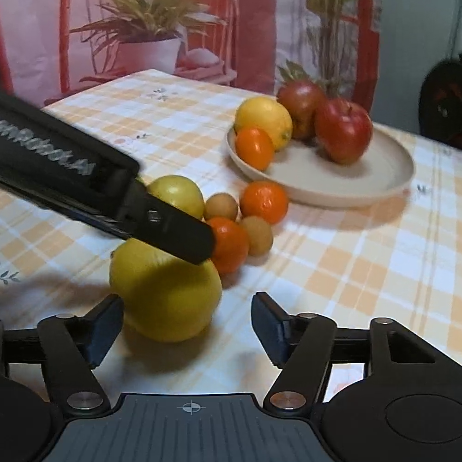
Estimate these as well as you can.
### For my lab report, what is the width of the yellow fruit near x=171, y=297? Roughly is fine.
~50 mm

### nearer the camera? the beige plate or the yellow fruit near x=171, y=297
the yellow fruit

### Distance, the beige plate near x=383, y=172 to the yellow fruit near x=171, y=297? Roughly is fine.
~280 mm

